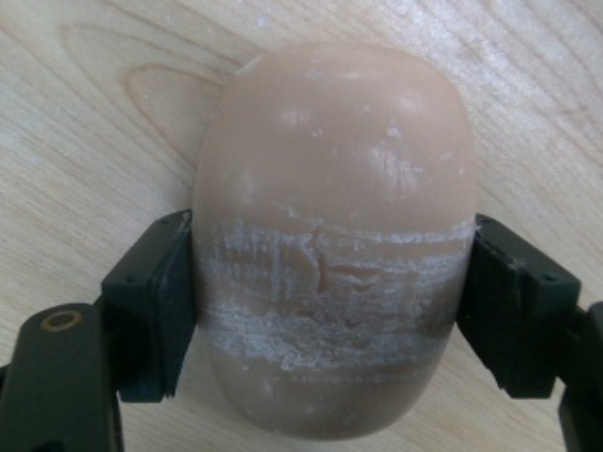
| the soap bar at <334, 234> range from camera | 6.9 cm. |
